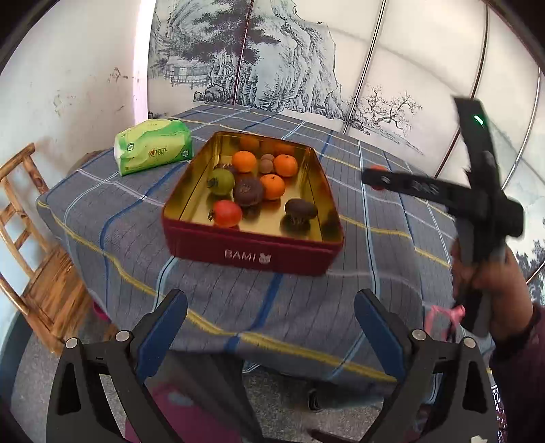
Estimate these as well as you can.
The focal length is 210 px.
Input: If the green tissue pack seen at x=157, y=142 were tagged 'small' and the green fruit seen at x=220, y=183 tagged 'large', would the tags be wrong?
[A] no
[B] yes
Output: [B] yes
Input: After setting the jaws for the green fruit seen at x=220, y=183 and then reaching for the green tissue pack seen at x=157, y=142, is the jaw gap too narrow or too wide?
[A] too wide
[B] too narrow
Output: [B] too narrow
